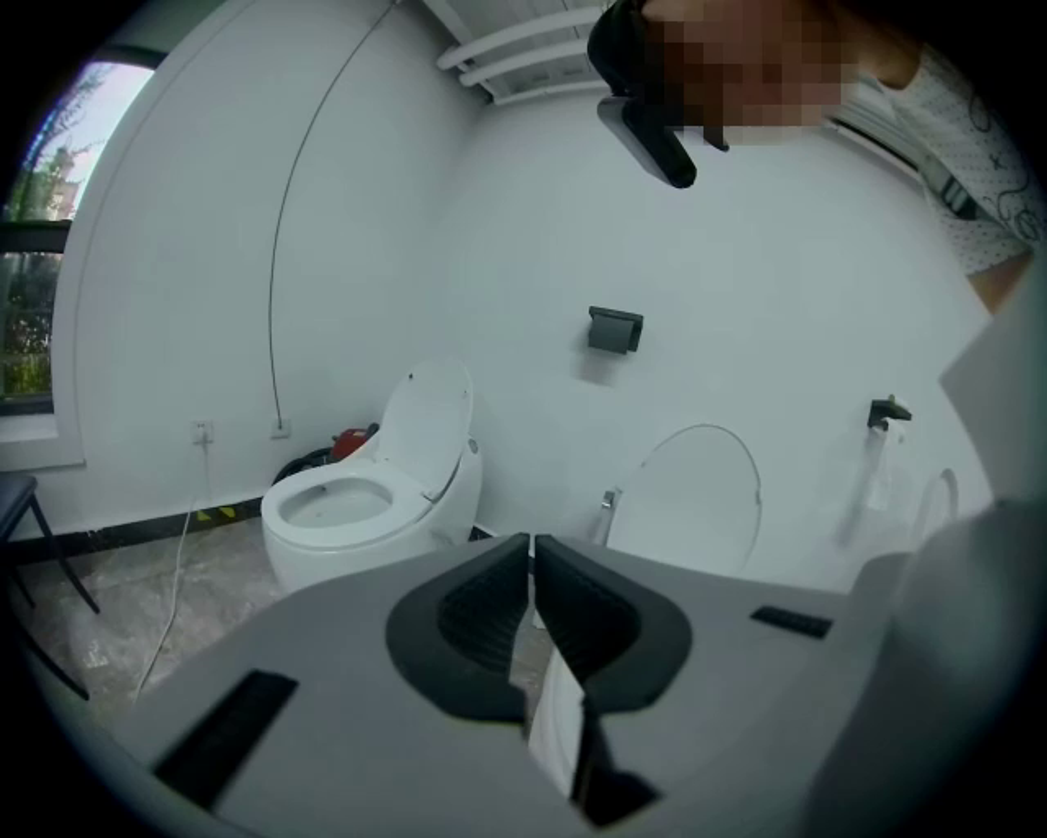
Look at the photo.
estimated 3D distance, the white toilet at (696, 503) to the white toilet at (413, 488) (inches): 29.2
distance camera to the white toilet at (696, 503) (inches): 19.4
